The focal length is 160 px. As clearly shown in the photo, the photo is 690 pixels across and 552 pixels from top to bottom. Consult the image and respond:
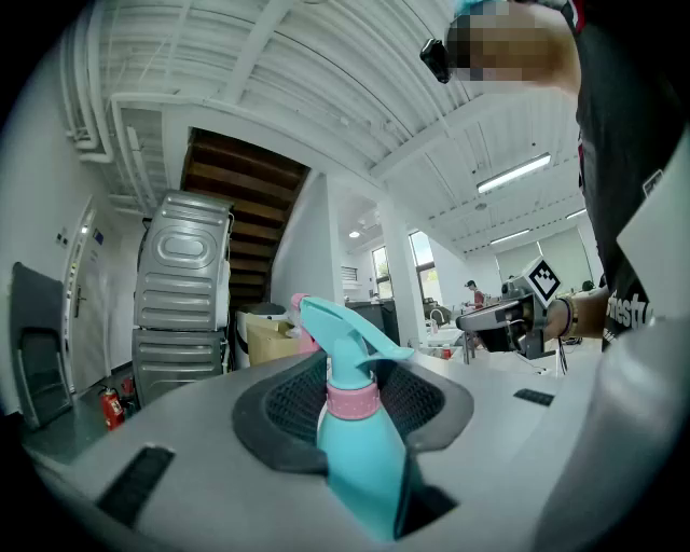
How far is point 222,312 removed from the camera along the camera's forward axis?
2.735 feet

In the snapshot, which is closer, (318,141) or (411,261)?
(318,141)

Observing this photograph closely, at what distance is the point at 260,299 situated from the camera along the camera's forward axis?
2495 mm

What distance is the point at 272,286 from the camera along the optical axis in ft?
8.580

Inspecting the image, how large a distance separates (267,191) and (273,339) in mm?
1572

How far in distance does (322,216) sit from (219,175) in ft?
3.779

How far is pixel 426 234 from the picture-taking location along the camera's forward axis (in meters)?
3.106

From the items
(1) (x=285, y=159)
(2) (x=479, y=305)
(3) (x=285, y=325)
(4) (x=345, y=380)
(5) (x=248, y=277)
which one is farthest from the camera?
(2) (x=479, y=305)

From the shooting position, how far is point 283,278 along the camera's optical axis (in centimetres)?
222.7

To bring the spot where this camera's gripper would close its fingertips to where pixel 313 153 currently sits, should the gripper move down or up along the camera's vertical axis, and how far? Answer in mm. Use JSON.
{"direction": "up", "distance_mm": 1182}

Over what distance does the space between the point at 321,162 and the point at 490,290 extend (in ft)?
20.067

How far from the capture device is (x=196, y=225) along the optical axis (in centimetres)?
76.3

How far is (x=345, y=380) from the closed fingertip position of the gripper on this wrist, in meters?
0.024

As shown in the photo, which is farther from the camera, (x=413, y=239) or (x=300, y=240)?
(x=413, y=239)

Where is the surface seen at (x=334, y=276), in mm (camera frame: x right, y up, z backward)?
(-83, -34, -1335)

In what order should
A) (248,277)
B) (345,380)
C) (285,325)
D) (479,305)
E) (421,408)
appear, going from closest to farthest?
(421,408) → (345,380) → (285,325) → (248,277) → (479,305)

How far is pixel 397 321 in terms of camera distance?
187.7 cm

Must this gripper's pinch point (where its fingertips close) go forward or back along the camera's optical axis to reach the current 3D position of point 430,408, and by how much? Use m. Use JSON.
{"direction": "back", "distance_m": 0.052}

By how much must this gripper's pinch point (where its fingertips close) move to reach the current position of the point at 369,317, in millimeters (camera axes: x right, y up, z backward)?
(241, -407, -1502)

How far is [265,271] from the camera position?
2.257m

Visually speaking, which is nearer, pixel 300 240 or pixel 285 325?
pixel 285 325

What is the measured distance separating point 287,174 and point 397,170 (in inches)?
48.97

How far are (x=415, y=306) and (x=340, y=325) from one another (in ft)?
5.691

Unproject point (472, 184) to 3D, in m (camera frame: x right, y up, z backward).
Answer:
(1.980, 1.358, -1.954)

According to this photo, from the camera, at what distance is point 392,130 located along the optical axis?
134.0cm

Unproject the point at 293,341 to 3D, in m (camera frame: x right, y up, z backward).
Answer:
(-0.256, -0.346, -0.761)

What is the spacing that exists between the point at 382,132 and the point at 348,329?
1989 millimetres
